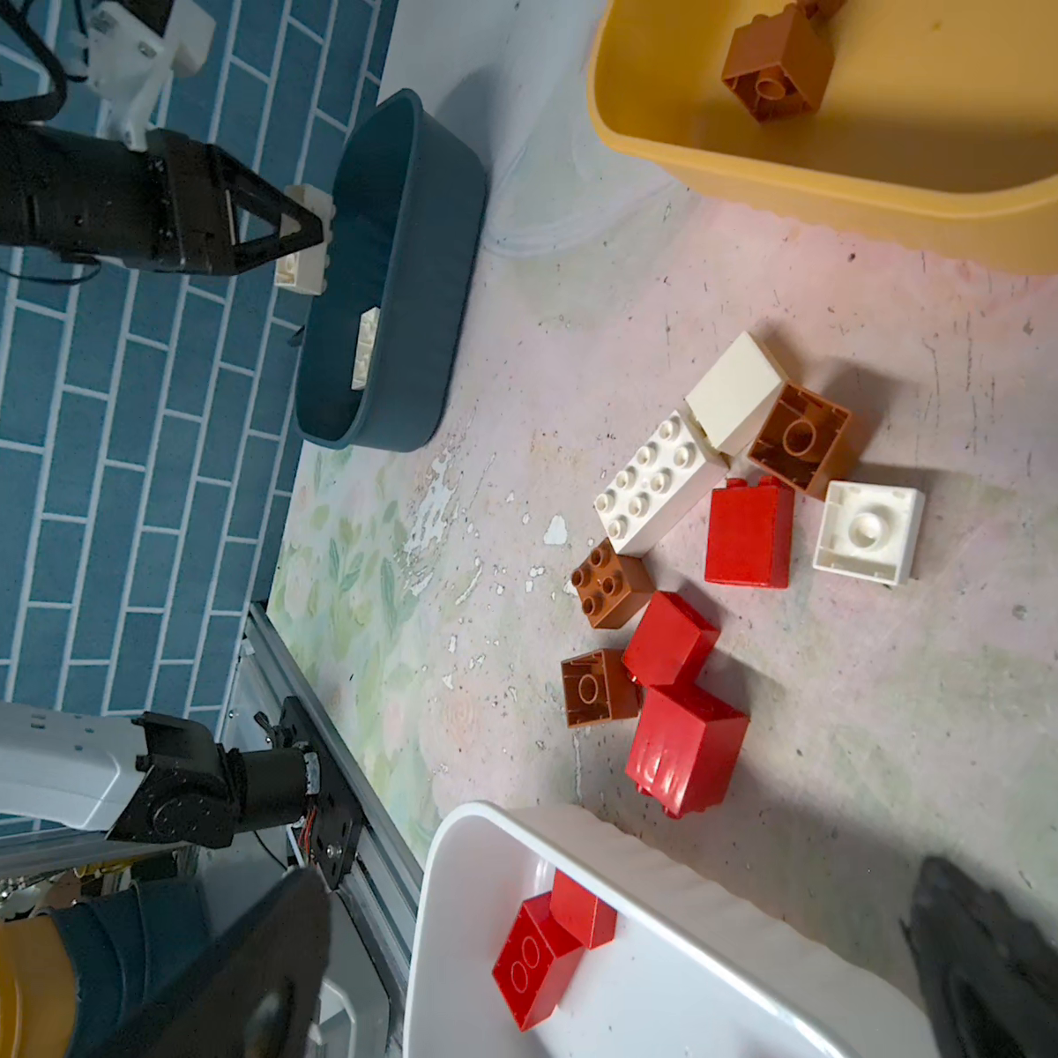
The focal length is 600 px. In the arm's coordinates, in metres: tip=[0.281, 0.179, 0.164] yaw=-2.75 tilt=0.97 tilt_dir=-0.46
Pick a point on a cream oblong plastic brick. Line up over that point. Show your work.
Cream oblong plastic brick: at (674, 468)
Spot straight below the gripper: (919, 778)
Error right in the picture ≈ -0.087 m
Error up in the picture ≈ 0.118 m
Picture right, in the arm's axes = (cos(yaw), sin(yaw)) = (cos(-2.75), sin(-2.75)) = (-0.924, -0.382)
Picture up, in the arm's axes = (-sin(yaw), cos(yaw)) = (0.382, -0.924)
Move = error right * picture right + error up * picture up = -0.087 * (-0.924, -0.382) + 0.118 * (0.382, -0.924) = (0.125, -0.076) m
Target = tip + move = (0.281, 0.179) + (0.125, -0.076) = (0.406, 0.103) m
Distance to move = sqrt(0.125^2 + (-0.076)^2) = 0.146 m
Lined up before the move (within 0.02 m)? 0.146 >= 0.02, so no
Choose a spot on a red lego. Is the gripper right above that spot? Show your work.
Red lego: at (750, 526)
Spot straight below the gripper: (919, 778)
Error right in the picture ≈ -0.051 m
Error up in the picture ≈ 0.088 m
Picture right, in the arm's axes = (cos(yaw), sin(yaw)) = (cos(-2.75), sin(-2.75)) = (-0.924, -0.382)
Picture up, in the arm's axes = (-sin(yaw), cos(yaw)) = (0.382, -0.924)
Move = error right * picture right + error up * picture up = -0.051 * (-0.924, -0.382) + 0.088 * (0.382, -0.924) = (0.081, -0.062) m
Target = tip + move = (0.281, 0.179) + (0.081, -0.062) = (0.362, 0.117) m
Distance to move = sqrt(0.081^2 + (-0.062)^2) = 0.102 m
Lined up (within 0.02 m)? 0.102 >= 0.02, so no
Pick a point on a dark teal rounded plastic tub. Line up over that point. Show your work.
Dark teal rounded plastic tub: at (410, 192)
Spot straight below the gripper: (919, 778)
Error right in the picture ≈ -0.265 m
Error up in the picture ≈ 0.328 m
Picture right, in the arm's axes = (cos(yaw), sin(yaw)) = (cos(-2.75), sin(-2.75)) = (-0.924, -0.382)
Picture up, in the arm's axes = (-sin(yaw), cos(yaw)) = (0.382, -0.924)
Move = error right * picture right + error up * picture up = -0.265 * (-0.924, -0.382) + 0.328 * (0.382, -0.924) = (0.370, -0.202) m
Target = tip + move = (0.281, 0.179) + (0.370, -0.202) = (0.651, -0.023) m
Distance to move = sqrt(0.370^2 + (-0.202)^2) = 0.422 m
Lined up before the move (within 0.02 m)? 0.422 >= 0.02, so no
